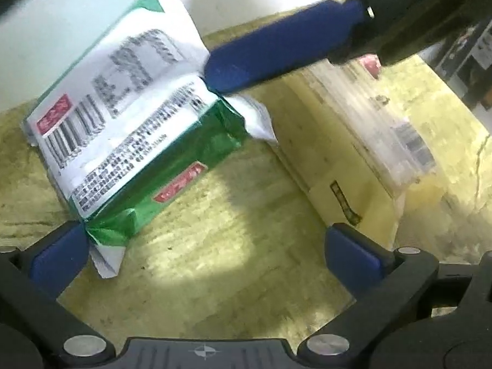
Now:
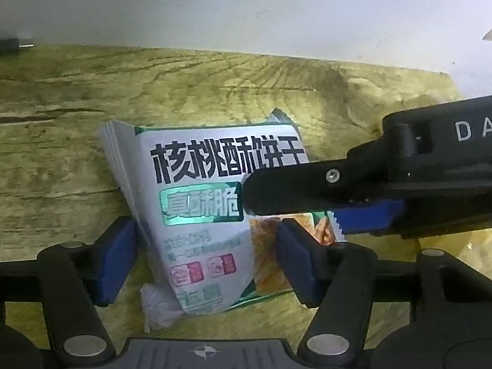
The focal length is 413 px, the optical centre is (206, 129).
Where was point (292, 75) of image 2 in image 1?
hidden
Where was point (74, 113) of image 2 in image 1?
out of view
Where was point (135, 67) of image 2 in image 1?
out of view
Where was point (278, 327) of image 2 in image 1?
out of view
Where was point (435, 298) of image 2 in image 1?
on the gripper
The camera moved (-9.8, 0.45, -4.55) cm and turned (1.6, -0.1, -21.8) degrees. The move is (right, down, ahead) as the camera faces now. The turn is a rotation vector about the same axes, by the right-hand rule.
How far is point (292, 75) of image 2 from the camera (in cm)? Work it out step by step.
Same point in image 1: hidden, so can't triangulate
Depth by eye: about 26.3 cm
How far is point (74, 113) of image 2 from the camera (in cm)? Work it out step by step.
Same point in image 1: out of view, so can't triangulate
Depth by eye: about 18.8 cm
